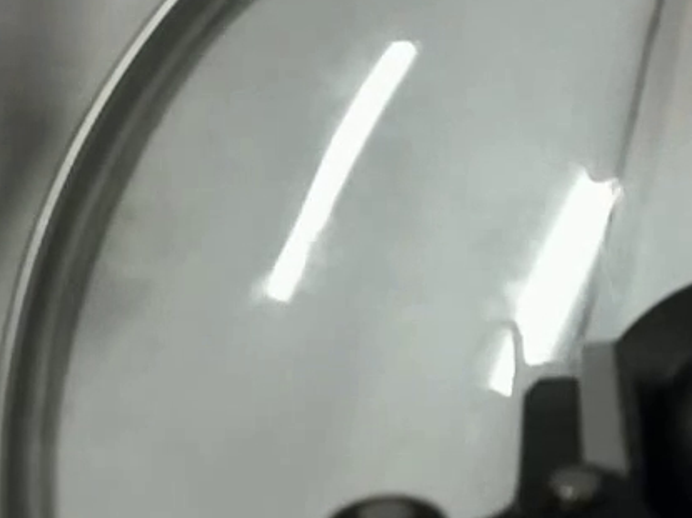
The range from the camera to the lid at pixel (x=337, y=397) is 21.1 cm.
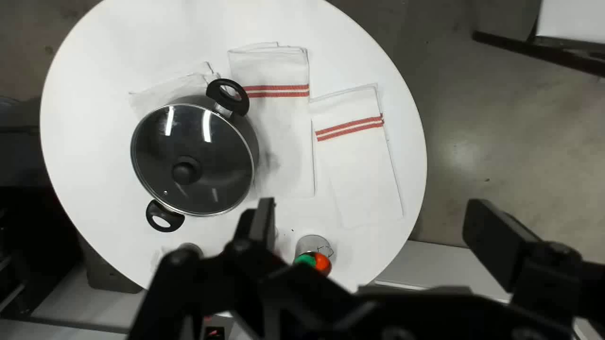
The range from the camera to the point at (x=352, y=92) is 69.9 cm.
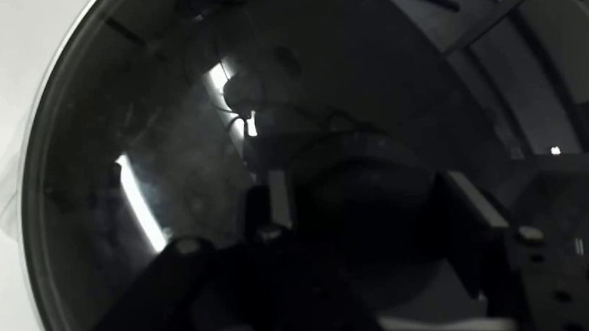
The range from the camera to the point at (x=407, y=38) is 27.1 cm.
